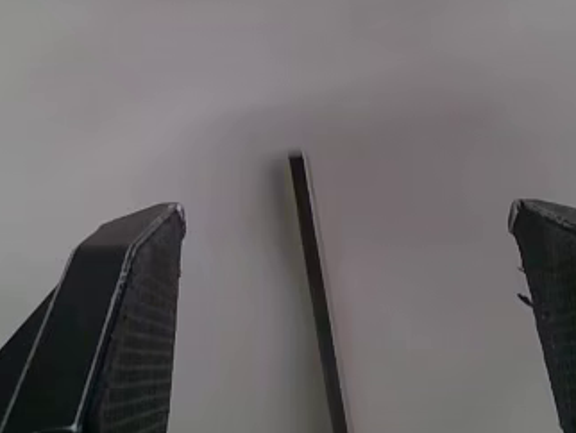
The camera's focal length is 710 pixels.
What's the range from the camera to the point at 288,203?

130mm

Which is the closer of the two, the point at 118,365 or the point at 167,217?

the point at 118,365

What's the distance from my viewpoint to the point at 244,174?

130mm

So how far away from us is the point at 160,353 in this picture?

81mm

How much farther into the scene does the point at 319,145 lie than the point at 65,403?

72mm

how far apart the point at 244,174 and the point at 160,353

54mm

